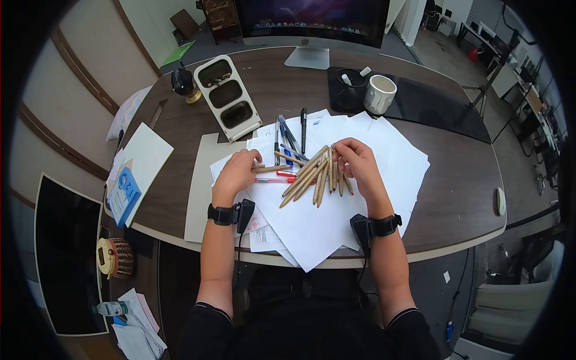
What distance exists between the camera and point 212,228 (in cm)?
32.5

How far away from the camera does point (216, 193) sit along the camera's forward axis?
1.079 feet

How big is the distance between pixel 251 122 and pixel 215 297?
431mm

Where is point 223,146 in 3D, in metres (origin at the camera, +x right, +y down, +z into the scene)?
(-0.194, -0.102, 0.493)

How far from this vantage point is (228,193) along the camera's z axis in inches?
12.70

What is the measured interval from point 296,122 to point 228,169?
23.7 cm

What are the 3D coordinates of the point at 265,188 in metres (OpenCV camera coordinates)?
(-0.062, 0.014, 0.435)

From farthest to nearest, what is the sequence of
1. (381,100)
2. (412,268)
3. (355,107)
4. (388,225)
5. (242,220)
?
1. (412,268)
2. (355,107)
3. (381,100)
4. (242,220)
5. (388,225)

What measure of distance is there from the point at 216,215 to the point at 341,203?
26.9cm

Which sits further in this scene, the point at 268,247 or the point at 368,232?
the point at 268,247

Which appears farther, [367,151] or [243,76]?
[243,76]

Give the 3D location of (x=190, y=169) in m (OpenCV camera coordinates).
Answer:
(-0.294, -0.039, 0.480)

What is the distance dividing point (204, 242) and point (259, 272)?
0.28 metres

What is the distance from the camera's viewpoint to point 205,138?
1.673 feet

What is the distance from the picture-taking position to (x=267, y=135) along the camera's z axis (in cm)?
48.8

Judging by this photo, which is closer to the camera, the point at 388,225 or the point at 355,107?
the point at 388,225

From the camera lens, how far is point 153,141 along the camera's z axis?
537mm

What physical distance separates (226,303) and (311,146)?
407 millimetres

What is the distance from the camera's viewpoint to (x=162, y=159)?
507mm

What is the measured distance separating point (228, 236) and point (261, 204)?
0.11 m

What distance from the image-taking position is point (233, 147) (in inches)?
19.25

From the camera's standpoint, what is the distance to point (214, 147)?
49.7 cm

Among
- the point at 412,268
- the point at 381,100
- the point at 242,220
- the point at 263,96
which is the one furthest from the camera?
the point at 412,268
